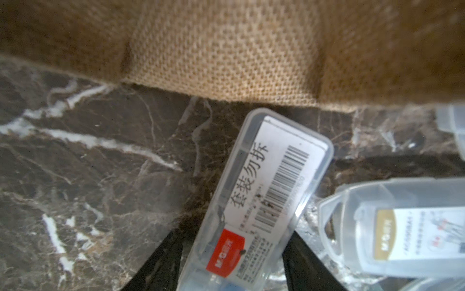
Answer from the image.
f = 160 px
For alignment with the marble at (113,157), what lateral step should the arm take? Give it in inches. Use signs: + is right.
Answer: -2.6
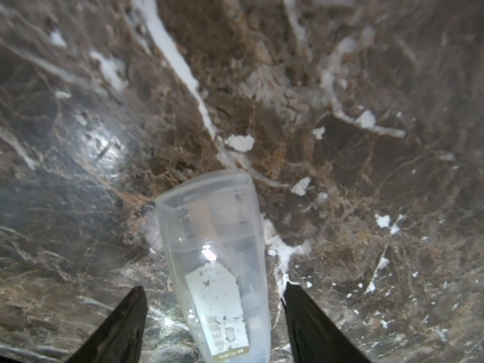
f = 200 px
For alignment with the marble, what lateral step should the arm take? Give it in inches. Count right as positive.
Answer: -2.1
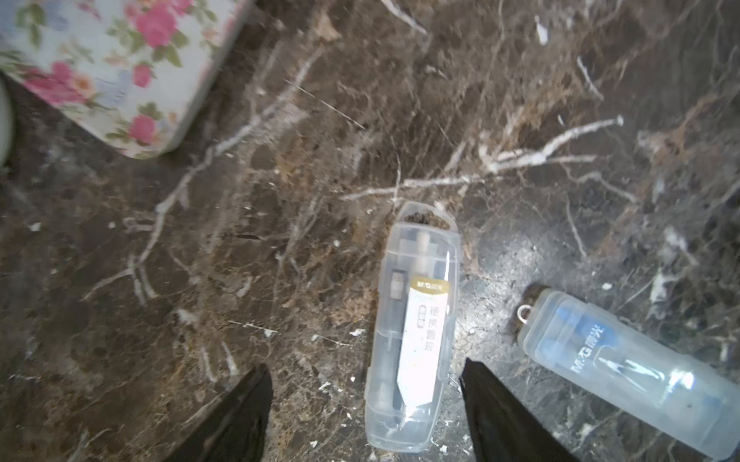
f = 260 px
For alignment with the marble, what lateral step should the arm take? Give it in inches. Positive means right.
Answer: -4.7
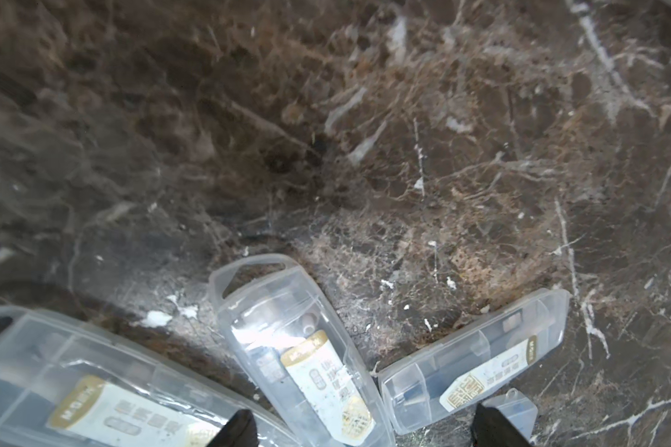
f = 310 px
For alignment with the marble, what lateral step should the arm take? Give it in inches. Use signs: + is right.
Answer: 2.2
